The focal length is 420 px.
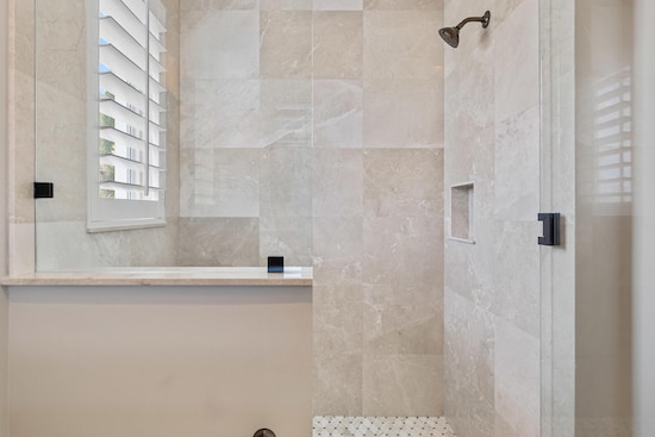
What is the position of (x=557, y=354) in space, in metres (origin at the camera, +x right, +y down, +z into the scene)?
(0.61, 0.36, 1.16)

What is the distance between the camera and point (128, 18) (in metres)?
1.36

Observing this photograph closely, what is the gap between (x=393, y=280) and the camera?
2082mm

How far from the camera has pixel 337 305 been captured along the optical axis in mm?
2085

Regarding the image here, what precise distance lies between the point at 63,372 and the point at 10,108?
0.68 m

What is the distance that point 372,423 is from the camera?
2.02 m

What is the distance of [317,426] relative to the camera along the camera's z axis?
1.99m

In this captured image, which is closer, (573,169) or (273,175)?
(573,169)

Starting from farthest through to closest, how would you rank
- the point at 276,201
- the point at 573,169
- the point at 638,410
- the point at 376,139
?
the point at 376,139 > the point at 276,201 > the point at 573,169 > the point at 638,410

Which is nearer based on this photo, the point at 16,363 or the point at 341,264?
the point at 16,363

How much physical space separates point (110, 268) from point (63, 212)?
24 centimetres

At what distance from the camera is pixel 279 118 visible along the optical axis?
1337 mm

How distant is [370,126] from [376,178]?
0.82 feet

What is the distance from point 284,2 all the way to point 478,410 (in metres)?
1.67

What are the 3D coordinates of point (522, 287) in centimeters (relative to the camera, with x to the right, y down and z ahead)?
(60, 21, 134)

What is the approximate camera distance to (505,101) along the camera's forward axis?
1.44 meters

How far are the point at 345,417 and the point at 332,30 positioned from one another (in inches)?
73.9

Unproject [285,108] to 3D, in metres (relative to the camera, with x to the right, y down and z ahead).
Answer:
(-0.14, -0.35, 1.34)

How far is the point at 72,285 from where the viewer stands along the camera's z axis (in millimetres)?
1019

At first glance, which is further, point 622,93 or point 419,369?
point 419,369

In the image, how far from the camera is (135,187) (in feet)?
4.44

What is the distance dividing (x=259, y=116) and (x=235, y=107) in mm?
93

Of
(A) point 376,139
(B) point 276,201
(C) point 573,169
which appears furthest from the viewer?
(A) point 376,139
